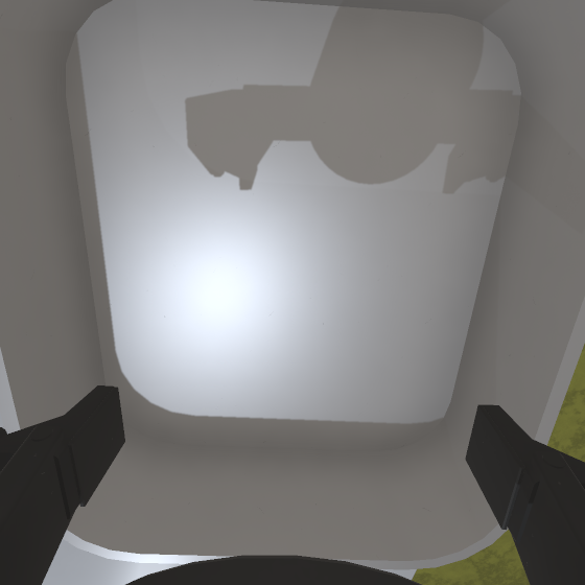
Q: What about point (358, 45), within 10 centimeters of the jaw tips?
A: No
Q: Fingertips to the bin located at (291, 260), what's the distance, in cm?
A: 14.7 centimeters
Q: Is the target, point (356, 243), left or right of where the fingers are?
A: Right
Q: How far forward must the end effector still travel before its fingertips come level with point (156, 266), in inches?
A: 5.6 inches
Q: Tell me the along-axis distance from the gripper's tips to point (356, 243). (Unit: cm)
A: 14.8 centimeters
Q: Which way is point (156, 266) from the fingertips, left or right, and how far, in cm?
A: 9.4 centimeters to the left
